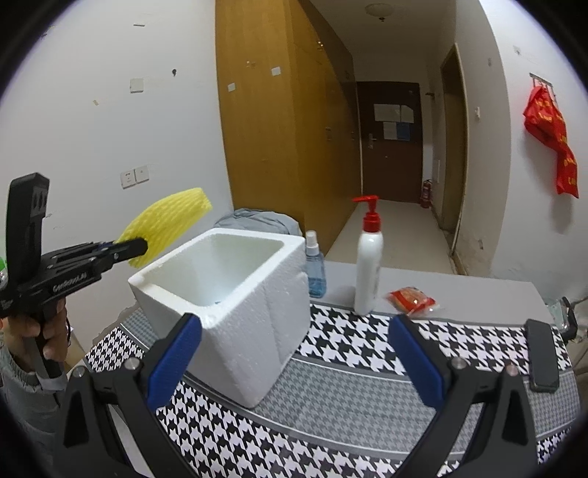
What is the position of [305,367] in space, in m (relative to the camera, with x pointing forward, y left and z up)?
(0.288, -0.015, -0.165)

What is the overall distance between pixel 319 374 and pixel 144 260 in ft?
0.855

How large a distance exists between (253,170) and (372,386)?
1.504m

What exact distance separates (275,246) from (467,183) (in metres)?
1.946

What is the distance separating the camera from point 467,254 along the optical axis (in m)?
1.398

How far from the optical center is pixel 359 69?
8.771 feet

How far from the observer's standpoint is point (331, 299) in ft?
1.362

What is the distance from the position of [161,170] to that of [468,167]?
7.353 feet

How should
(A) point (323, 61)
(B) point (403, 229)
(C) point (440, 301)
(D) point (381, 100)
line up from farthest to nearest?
(D) point (381, 100) → (B) point (403, 229) → (A) point (323, 61) → (C) point (440, 301)

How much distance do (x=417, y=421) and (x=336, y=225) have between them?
2241mm

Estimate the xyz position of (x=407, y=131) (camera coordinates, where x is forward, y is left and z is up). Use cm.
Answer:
(287.7, -179.0, 188.5)

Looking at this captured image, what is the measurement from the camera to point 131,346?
12.56 inches

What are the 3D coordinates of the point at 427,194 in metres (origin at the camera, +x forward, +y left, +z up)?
(3.017, -2.093, 0.877)

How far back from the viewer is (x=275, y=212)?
1.549 meters

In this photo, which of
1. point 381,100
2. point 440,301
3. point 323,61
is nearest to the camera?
point 440,301

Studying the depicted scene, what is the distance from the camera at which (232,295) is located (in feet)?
0.623

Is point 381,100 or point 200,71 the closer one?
point 200,71

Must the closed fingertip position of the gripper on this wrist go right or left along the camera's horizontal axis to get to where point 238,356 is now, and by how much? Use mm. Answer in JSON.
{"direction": "left", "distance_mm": 52}

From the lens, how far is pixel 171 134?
1.053m

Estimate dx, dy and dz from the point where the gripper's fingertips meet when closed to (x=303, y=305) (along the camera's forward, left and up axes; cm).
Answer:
(17.8, -1.1, -4.1)

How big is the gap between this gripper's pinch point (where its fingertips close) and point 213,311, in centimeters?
8.2

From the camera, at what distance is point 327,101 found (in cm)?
169.4

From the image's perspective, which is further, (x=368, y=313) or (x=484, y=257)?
(x=484, y=257)

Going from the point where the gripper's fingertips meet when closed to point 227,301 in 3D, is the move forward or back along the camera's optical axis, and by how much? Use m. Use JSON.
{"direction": "forward", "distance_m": 0.055}

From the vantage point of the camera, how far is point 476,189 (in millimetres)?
1240

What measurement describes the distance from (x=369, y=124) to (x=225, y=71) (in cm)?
267.2

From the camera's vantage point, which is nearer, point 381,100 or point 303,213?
point 303,213
